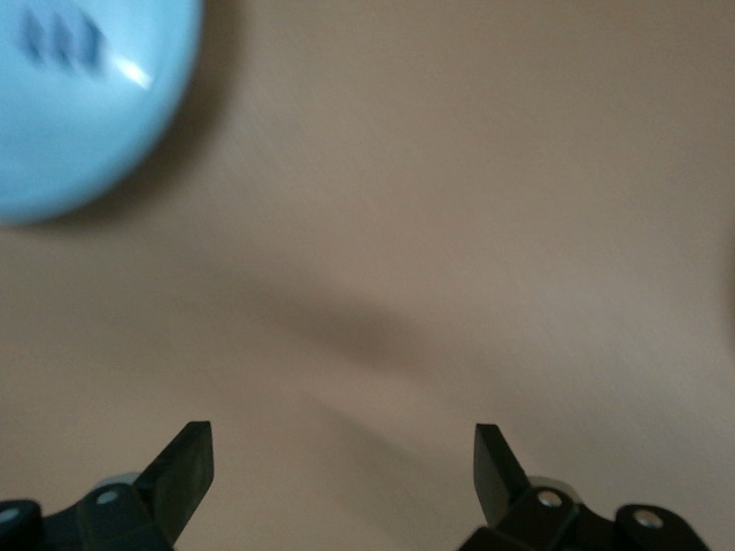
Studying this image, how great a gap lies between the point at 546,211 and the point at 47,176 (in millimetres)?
235

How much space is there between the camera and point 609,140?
207 millimetres

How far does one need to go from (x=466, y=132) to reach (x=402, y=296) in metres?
0.083

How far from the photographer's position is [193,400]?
226 millimetres

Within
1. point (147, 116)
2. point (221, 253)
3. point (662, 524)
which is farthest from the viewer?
point (221, 253)

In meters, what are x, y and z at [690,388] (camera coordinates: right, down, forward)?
(0.157, 0.053, 0.217)

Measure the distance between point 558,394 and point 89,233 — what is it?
0.808 ft

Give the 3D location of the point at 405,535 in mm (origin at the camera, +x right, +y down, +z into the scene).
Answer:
(18, 132, 229)

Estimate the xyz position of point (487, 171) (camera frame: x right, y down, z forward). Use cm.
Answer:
(5.5, -5.2, 21.0)

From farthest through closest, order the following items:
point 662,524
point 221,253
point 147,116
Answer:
point 221,253
point 147,116
point 662,524

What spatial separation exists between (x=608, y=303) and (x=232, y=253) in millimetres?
184

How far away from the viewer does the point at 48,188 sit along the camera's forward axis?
199 mm

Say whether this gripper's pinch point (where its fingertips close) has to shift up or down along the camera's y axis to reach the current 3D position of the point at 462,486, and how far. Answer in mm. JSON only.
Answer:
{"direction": "down", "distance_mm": 42}

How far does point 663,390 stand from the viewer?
0.713ft

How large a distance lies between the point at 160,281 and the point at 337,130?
11.5cm

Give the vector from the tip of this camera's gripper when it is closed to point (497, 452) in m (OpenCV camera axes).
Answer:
(0.047, -0.012, -0.035)

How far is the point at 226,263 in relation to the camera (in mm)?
219

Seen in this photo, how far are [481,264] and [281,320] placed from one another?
0.101 m

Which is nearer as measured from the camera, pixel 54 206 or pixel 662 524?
pixel 662 524

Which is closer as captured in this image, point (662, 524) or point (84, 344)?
point (662, 524)

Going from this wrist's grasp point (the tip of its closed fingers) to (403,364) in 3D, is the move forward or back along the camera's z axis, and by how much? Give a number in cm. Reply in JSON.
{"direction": "forward", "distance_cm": 5.6}

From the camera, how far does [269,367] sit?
22.3cm

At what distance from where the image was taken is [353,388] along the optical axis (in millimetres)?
222

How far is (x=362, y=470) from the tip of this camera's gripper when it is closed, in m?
0.071

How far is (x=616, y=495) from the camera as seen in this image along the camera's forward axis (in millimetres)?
223

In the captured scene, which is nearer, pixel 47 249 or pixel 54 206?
pixel 54 206

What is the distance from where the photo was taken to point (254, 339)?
222 millimetres
